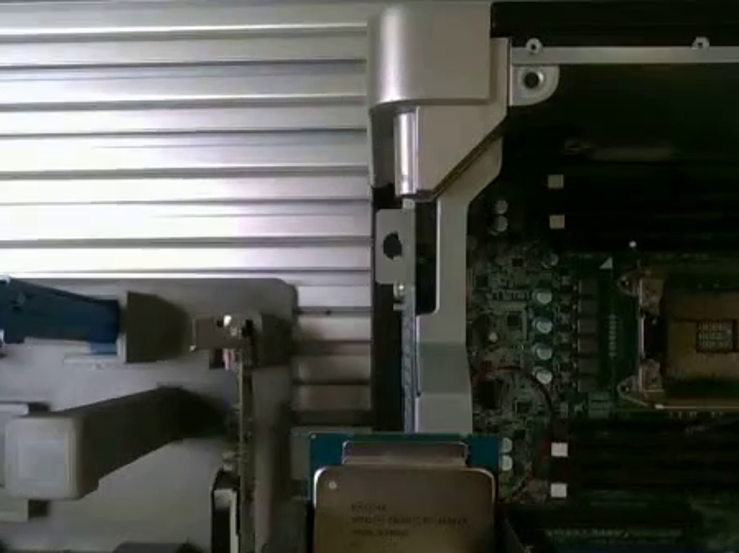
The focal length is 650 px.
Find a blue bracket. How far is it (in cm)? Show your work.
Pixel: (18, 308)
Opposite edges: (28, 336), (32, 283)
Size in the image = √((32 − 28)² + (336 − 283)²) = 53 px
Actual size ≈ 2.0 cm
Distance = focal length × actual size / size in the image = 650 × 2.0 / 53 = 24.5 cm
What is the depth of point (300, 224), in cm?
36.6
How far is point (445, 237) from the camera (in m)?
0.21
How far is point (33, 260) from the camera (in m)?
0.37
